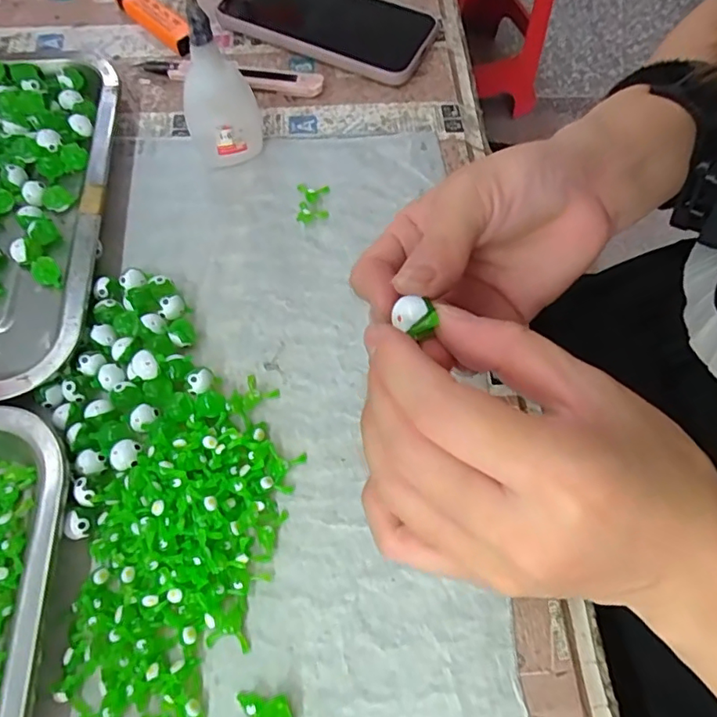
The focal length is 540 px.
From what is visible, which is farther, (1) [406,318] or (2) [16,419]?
(2) [16,419]

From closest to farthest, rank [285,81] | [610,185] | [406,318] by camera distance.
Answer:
[406,318], [610,185], [285,81]

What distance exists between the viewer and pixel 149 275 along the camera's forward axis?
318 mm

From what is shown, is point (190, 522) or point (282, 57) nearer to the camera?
point (190, 522)

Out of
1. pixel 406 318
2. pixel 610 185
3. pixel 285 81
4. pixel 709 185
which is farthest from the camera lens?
pixel 285 81

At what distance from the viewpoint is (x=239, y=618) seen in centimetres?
24.4

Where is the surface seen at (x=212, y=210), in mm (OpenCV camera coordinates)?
(-94, -95, 349)

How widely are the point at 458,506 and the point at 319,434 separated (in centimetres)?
14.7

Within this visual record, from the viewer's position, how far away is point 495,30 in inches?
65.62

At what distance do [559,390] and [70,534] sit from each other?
0.742ft

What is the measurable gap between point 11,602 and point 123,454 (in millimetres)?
79

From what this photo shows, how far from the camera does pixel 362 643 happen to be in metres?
0.241

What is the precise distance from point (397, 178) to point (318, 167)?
0.054 m

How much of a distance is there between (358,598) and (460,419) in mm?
150

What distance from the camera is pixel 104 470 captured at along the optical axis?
267 millimetres

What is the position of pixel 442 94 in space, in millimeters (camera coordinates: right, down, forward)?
(62, -194, 397)

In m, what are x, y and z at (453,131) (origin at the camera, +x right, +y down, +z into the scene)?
(0.067, -0.161, 0.382)

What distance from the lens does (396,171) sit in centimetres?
36.2

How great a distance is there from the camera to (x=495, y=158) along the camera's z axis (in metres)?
0.208

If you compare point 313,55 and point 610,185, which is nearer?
point 610,185

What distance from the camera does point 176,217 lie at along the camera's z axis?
347 mm

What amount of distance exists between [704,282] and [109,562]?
0.323 metres

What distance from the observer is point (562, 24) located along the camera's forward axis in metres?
1.734
